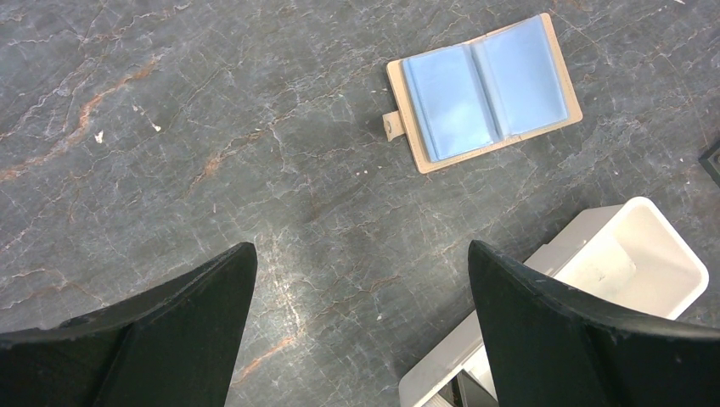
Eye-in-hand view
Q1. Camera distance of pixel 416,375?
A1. It's roughly 12.4 inches from the lens.

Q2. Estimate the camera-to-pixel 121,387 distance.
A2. That's 2.6 inches.

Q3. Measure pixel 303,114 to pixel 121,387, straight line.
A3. approx 11.2 inches

